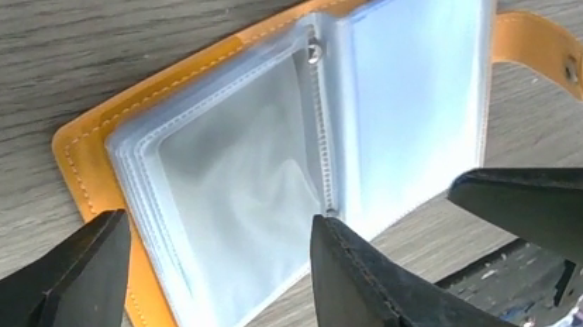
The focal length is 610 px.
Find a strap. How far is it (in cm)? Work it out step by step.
Position in the image: (537, 44)
Edge pixels: (536, 70), (557, 24)
Apparent span = √((557 − 536)² + (70 − 24)²) = 51 px
Real span ≈ 1.9 cm
Distance from the camera = focal length × real span ÷ apparent span = 610 × 1.9 ÷ 51 = 22.7 cm
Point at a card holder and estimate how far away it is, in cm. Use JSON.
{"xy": [317, 117], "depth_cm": 18.5}
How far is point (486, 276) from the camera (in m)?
0.34
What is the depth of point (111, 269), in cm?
12.3
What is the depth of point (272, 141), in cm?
17.8
